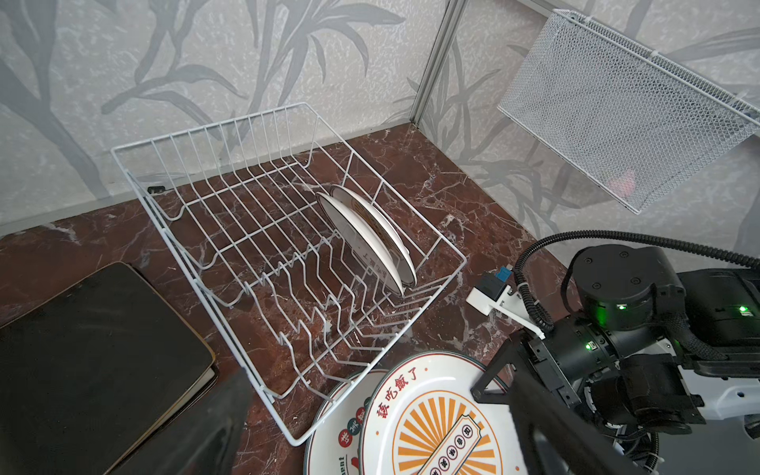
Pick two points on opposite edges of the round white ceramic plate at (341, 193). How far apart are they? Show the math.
Physical size: about 16.0 cm
Opposite edges: (342, 186), (416, 278)
Size in pixels = sqrt((416 - 342)^2 + (278 - 186)^2) = 118 px
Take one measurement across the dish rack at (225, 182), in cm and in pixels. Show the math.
Physical size: about 51.6 cm
Opposite edges: (231, 119), (381, 357)
Size in pixels = sqrt((381 - 231)^2 + (357 - 119)^2) = 281 px
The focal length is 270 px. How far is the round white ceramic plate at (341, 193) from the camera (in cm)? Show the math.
Depth = focal length * physical size / size in pixels = 270 * 16.0 / 118 = 36.6 cm
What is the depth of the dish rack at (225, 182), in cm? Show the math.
Depth = focal length * physical size / size in pixels = 270 * 51.6 / 281 = 49.6 cm
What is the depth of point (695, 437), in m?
0.49
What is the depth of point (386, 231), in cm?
34.2
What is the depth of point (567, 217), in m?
0.69
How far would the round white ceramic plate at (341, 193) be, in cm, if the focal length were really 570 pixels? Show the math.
Depth = focal length * physical size / size in pixels = 570 * 16.0 / 118 = 77.3 cm
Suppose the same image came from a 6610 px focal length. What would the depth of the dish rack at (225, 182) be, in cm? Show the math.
Depth = focal length * physical size / size in pixels = 6610 * 51.6 / 281 = 1213.8 cm
